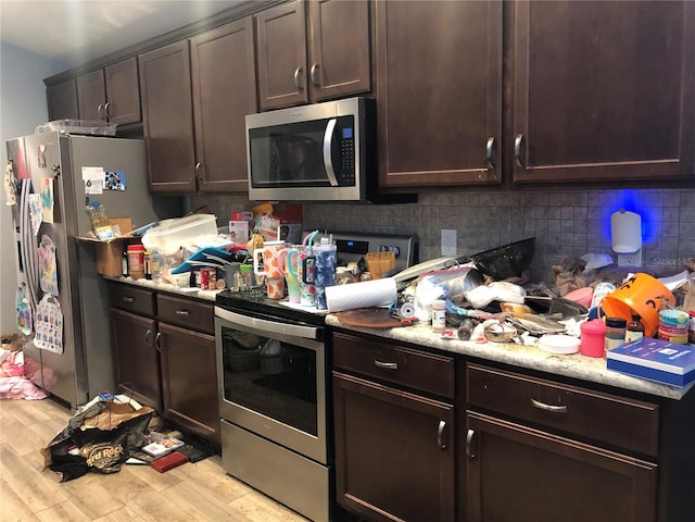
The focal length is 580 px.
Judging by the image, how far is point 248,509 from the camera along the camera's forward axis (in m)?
2.41

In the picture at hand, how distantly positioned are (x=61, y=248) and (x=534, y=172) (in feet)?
8.71

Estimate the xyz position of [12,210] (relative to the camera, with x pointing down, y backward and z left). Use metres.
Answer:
(-0.33, -3.81, 2.20)

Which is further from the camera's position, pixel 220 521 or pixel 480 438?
pixel 220 521

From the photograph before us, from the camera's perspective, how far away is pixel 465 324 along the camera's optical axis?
180 cm

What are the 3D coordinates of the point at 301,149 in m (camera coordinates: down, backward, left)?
(-0.48, -2.51, 0.20)

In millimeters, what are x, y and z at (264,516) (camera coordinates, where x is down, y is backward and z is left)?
(1039, -2367, 339)

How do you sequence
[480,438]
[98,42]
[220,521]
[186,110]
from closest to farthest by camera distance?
[480,438]
[220,521]
[186,110]
[98,42]

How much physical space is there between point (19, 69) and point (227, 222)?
2118 millimetres

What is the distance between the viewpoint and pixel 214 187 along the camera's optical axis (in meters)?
3.10

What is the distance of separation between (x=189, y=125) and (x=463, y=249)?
66.3 inches

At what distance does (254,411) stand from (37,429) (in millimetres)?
1604

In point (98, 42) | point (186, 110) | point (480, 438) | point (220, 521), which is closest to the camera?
point (480, 438)

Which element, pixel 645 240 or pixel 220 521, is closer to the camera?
pixel 645 240

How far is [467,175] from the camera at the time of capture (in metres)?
2.04

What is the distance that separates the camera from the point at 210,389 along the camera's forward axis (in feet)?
9.07

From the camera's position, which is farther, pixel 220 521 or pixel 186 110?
pixel 186 110

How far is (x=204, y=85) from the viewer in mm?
3045

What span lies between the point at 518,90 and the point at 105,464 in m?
2.44

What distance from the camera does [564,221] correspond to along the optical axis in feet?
7.05

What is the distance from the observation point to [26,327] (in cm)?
377

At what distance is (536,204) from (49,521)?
2.32m

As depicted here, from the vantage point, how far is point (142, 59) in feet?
11.2
